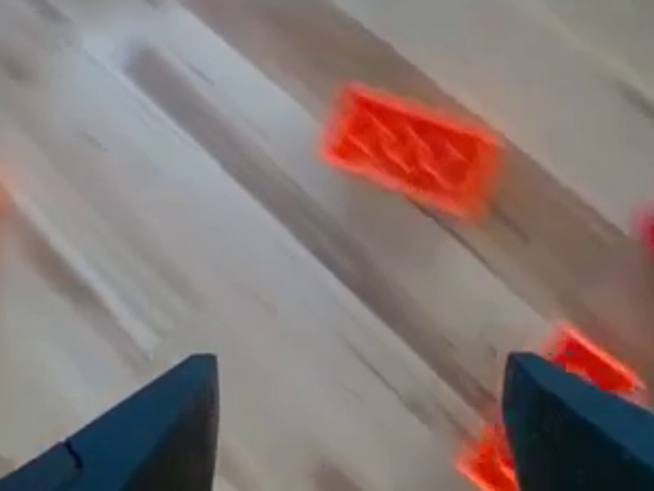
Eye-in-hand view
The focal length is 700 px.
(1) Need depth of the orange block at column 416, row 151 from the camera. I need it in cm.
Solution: It's roughly 27.2 centimeters from the lens.
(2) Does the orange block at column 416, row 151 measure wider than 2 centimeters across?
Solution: Yes.
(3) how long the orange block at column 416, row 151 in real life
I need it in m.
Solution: About 0.068 meters, I think.
